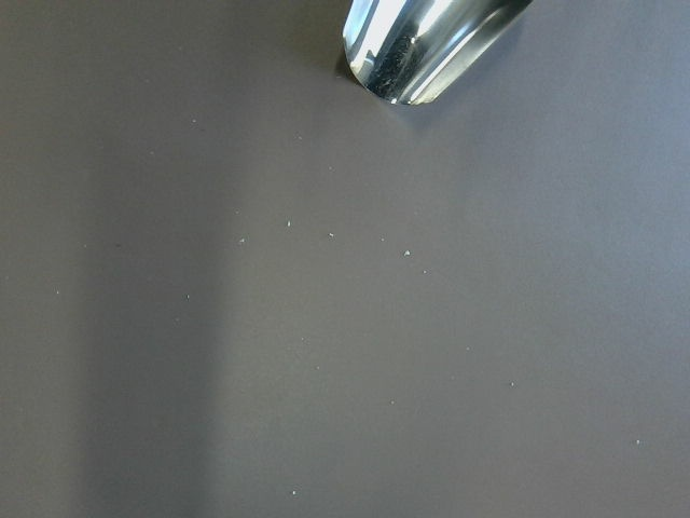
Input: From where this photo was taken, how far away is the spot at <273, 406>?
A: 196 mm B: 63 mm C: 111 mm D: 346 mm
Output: D
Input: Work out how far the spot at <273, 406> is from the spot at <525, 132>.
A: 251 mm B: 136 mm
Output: A
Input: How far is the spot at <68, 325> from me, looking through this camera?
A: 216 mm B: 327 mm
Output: B
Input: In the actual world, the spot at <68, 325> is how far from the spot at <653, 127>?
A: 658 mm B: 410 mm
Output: B
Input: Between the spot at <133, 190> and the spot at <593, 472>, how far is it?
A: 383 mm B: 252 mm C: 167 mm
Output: A
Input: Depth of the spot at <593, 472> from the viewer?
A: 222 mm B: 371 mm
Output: B
